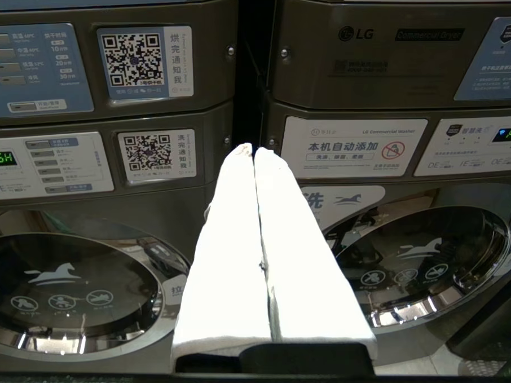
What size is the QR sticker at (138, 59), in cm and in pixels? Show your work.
True span ~ 6.1 cm
Endpoints: (106, 61), (161, 58)
Apparent span = sqrt((161 - 106)**2 + (61 - 58)**2) = 55 px
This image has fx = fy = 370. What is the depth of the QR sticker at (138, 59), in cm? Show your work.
Depth = focal length * true span / apparent span = 370 * 6.1 / 55 = 41.0 cm
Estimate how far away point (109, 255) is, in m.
0.69
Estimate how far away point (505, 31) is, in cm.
41.8
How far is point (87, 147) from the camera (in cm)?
48.5
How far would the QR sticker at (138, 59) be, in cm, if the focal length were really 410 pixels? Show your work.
Depth = focal length * true span / apparent span = 410 * 6.1 / 55 = 45.5 cm
